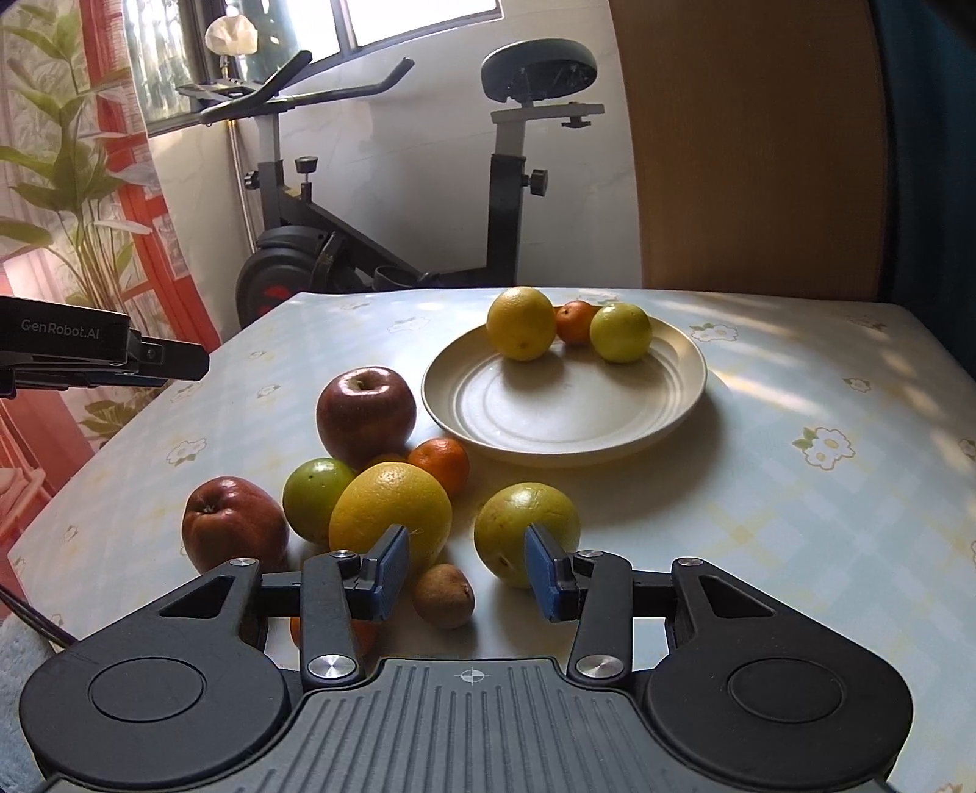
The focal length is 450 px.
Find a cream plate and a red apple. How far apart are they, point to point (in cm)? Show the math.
Cream plate: at (568, 415), depth ≈ 29.4 cm
Red apple: at (365, 415), depth ≈ 26.0 cm
Offset across the image ≈ 12.6 cm
Depth offset = 29.4 - 26.0 = 3.4 cm
Total distance = √(offset across the image² + depth offset²) = √(12.6² + 3.4²) = 13.1 cm
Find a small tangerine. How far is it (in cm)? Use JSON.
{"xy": [574, 321], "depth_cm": 34.7}
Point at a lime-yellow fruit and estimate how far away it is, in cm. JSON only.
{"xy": [621, 333], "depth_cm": 31.4}
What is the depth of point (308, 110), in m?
1.006
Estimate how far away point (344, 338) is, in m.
0.483
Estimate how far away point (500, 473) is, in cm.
26.6
